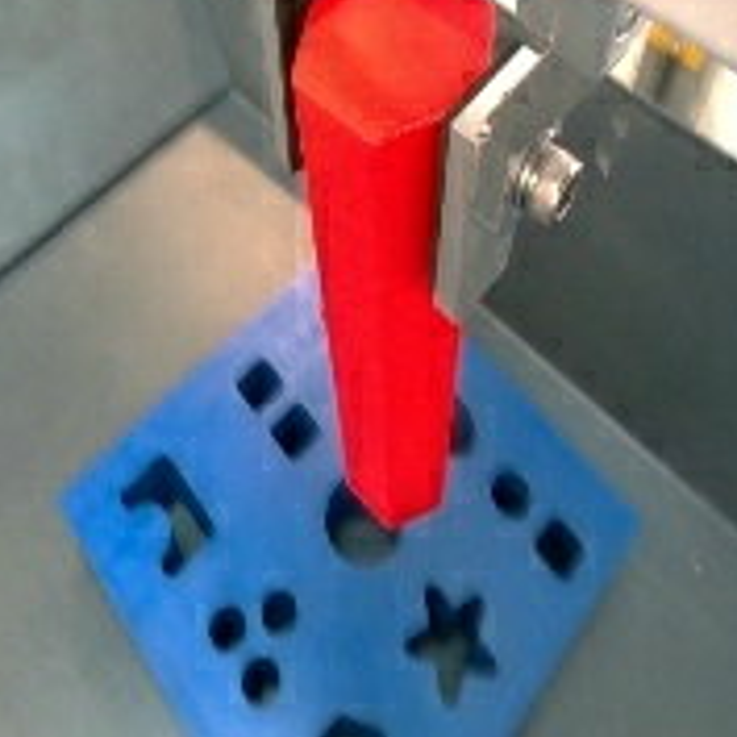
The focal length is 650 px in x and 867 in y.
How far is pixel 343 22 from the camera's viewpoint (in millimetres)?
129

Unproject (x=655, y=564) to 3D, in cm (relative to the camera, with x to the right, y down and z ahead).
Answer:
(17.6, 9.0, 40.5)

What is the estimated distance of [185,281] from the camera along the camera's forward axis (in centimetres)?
48.0

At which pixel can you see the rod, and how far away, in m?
[385, 264], 0.136 m

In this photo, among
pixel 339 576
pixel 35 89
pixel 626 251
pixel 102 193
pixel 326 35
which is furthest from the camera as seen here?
pixel 102 193

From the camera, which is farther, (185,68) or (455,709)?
(185,68)

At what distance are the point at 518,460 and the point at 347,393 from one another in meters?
0.216

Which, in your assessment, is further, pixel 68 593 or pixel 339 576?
pixel 68 593

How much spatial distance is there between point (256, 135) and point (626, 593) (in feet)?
1.272

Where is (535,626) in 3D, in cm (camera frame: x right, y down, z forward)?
(8.5, 9.9, 33.7)

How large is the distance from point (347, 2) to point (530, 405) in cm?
28.8

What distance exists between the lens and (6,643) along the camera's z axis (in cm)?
36.5

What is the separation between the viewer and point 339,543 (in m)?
0.393

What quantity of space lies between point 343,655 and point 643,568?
7.75 inches

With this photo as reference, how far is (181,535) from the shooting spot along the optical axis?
0.383m

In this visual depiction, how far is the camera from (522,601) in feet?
1.121

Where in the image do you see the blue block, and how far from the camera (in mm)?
(139, 514), 351 mm

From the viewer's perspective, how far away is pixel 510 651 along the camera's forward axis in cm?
33.1

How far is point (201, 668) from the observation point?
0.319 m
